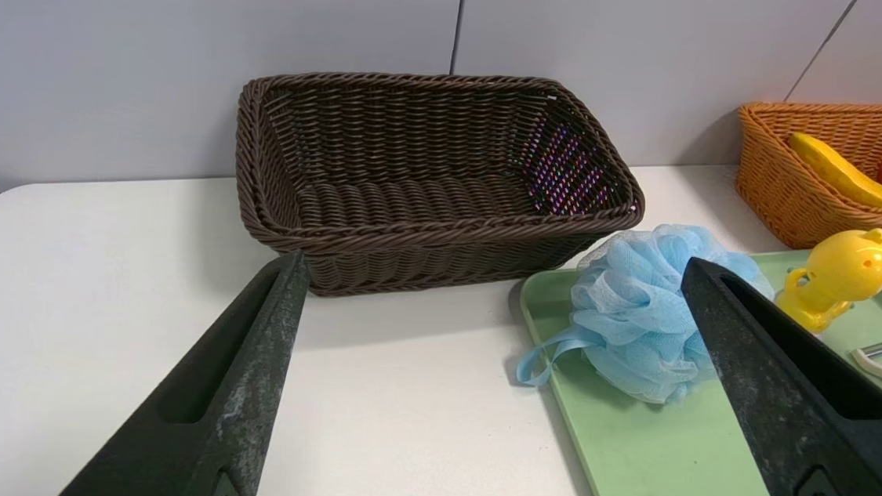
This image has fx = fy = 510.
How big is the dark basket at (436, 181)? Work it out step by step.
Physical span: about 29.5 cm
Edges: (238, 189), (626, 167)
Apparent span = sqrt((626 - 238)^2 + (189 - 167)^2) = 389 px
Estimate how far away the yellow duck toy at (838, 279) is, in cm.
36.5
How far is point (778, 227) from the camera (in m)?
0.541
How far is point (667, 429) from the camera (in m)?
0.371
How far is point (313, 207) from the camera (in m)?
0.457
